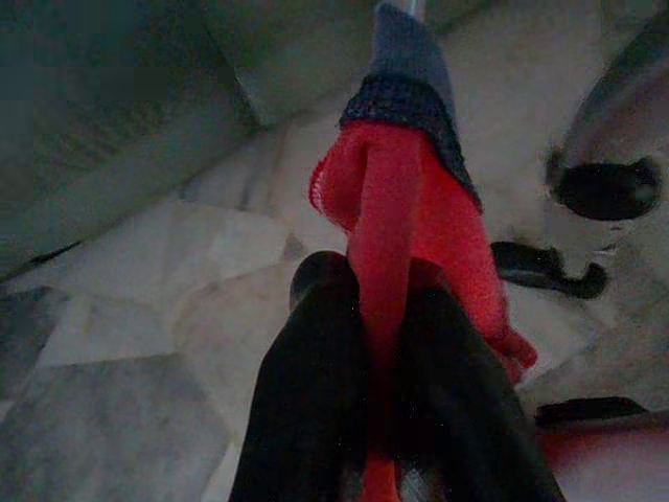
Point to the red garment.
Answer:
(391, 224)

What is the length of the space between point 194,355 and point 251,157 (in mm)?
386

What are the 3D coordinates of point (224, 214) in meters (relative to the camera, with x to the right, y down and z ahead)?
(-0.214, -0.069, 0.813)

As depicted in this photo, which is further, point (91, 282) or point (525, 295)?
point (91, 282)

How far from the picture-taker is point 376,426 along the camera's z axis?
0.219ft

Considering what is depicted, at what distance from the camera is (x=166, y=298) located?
79.0 cm

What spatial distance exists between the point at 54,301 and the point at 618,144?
37.69 inches

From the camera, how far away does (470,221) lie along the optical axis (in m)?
0.11

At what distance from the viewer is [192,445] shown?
69.8 centimetres

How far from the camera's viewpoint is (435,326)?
0.204ft

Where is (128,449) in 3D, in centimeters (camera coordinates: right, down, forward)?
(-35.4, 33.7, 71.9)

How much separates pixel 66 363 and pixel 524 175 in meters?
0.89

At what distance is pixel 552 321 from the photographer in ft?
2.09

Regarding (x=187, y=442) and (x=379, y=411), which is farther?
(x=187, y=442)

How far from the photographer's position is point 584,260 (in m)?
0.53

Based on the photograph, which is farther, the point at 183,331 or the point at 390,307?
the point at 183,331

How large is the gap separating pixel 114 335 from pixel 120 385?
3.75 inches

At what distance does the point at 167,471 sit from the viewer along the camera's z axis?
695 mm
